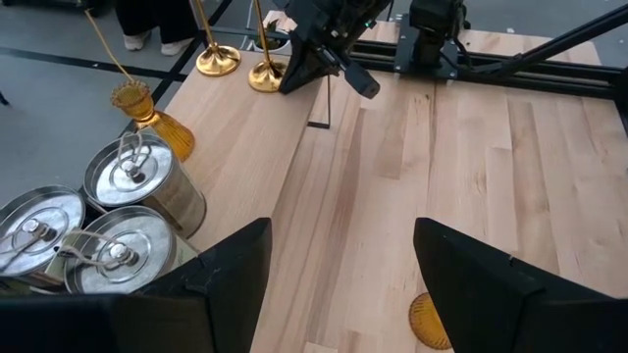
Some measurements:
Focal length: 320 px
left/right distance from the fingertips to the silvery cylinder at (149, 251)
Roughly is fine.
left by 131 mm

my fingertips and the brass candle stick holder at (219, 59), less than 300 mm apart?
no

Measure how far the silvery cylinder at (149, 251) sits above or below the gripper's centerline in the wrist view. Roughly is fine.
down by 71 mm

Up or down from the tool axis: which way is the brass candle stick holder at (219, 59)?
up

